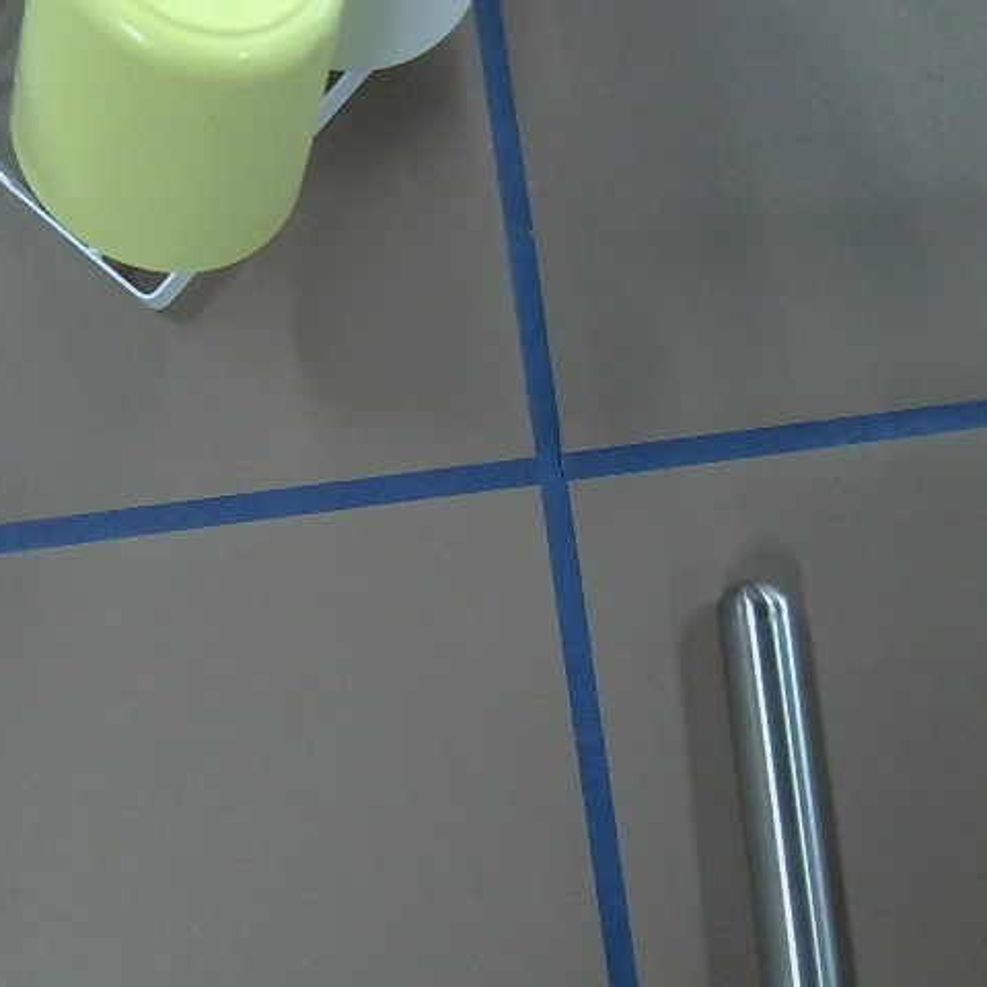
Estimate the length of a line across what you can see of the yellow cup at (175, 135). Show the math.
Physical size ≈ 7.5 cm
Endpoints: (13, 135), (311, 135)
Apparent size = 311 - 13 = 298 px
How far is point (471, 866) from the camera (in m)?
0.324
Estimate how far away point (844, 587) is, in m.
0.334
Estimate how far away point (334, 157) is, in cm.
33.8
